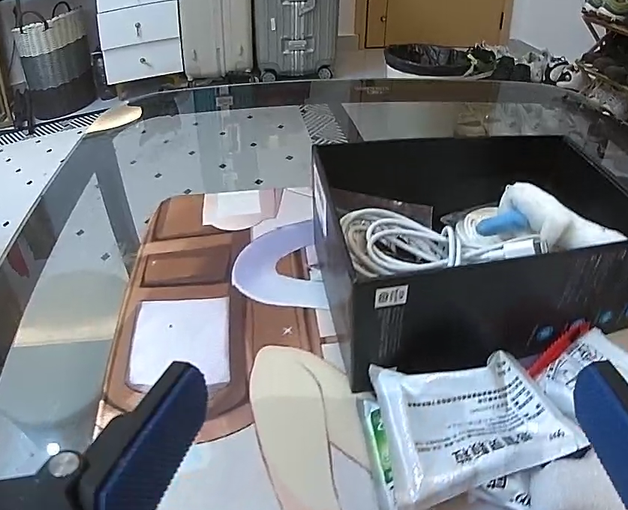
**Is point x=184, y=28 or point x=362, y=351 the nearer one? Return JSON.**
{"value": "point x=362, y=351"}

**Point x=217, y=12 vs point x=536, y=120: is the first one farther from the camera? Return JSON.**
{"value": true}

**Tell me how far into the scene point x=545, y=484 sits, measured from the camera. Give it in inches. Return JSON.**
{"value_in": 5.8}

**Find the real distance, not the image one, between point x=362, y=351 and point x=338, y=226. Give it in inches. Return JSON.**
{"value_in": 2.2}

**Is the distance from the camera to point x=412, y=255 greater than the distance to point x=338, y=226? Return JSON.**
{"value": true}

